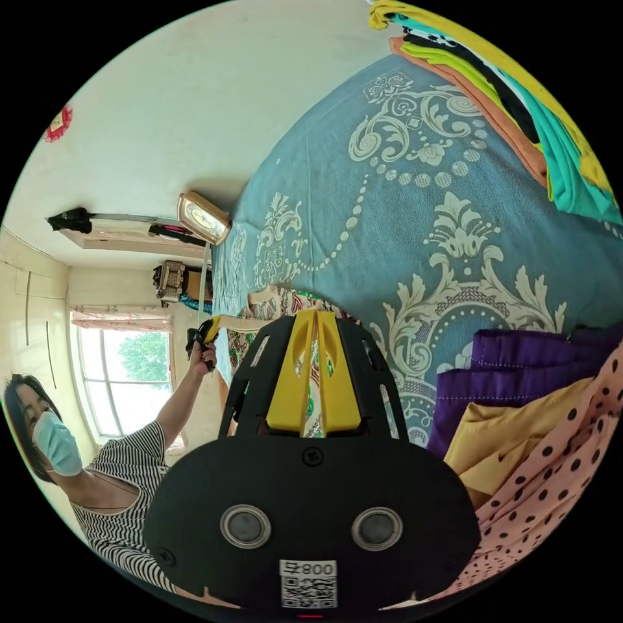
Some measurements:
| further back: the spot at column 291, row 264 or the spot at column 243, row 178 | The spot at column 243, row 178. |
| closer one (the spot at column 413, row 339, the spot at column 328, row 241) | The spot at column 413, row 339. |
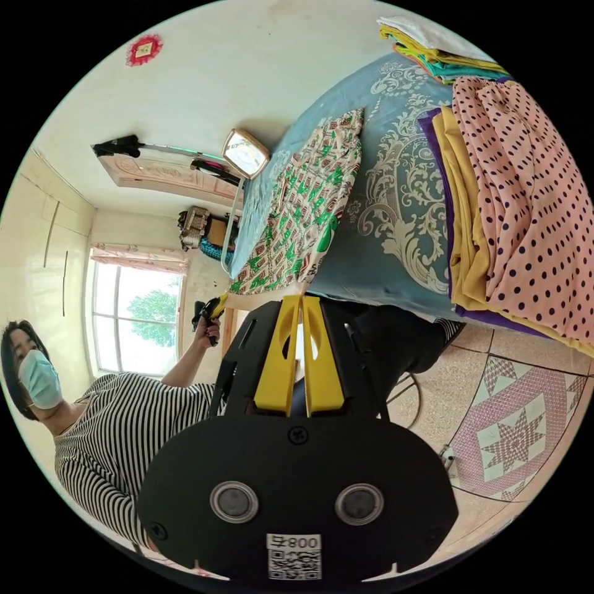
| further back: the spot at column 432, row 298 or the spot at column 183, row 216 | The spot at column 183, row 216. |
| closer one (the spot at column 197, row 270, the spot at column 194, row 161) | The spot at column 194, row 161. |
